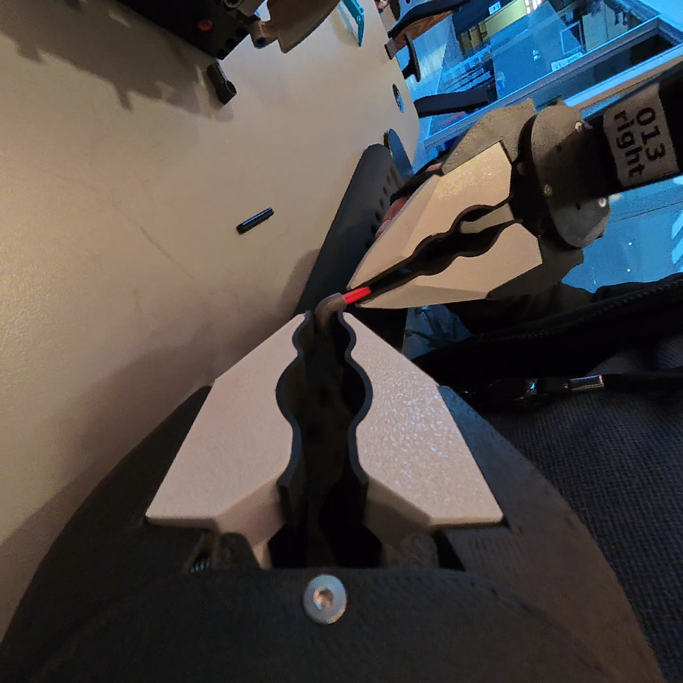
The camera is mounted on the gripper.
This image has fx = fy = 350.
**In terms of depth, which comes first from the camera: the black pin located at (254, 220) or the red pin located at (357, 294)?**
red pin

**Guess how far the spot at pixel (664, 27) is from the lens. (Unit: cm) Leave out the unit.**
336.9

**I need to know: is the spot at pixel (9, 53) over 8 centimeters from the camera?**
Yes.

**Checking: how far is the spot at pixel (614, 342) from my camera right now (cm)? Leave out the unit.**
24.4

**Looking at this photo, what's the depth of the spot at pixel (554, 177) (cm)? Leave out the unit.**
18.6

